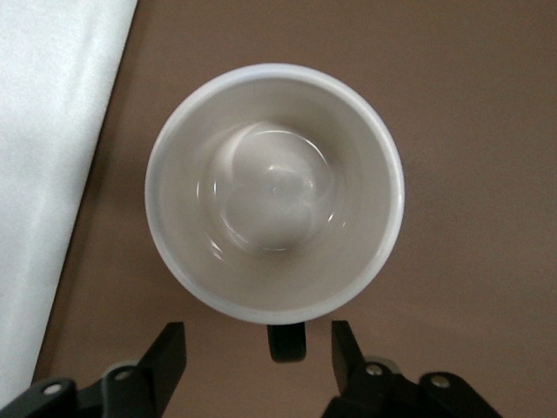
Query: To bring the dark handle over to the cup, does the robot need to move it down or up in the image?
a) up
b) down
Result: a)
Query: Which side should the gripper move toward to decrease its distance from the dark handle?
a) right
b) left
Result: a)
